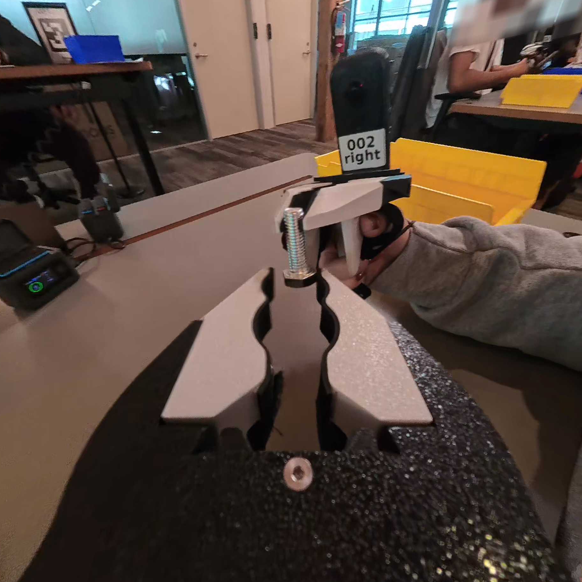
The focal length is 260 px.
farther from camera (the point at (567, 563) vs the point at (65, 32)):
The point at (65, 32).
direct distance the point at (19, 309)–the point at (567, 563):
22.3 inches.
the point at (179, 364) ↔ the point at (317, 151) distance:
142.4 inches.
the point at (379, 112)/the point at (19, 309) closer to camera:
The point at (379, 112).
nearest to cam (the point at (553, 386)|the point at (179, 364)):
The point at (179, 364).
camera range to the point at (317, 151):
126.5 inches.
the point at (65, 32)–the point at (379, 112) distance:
102.8 inches.
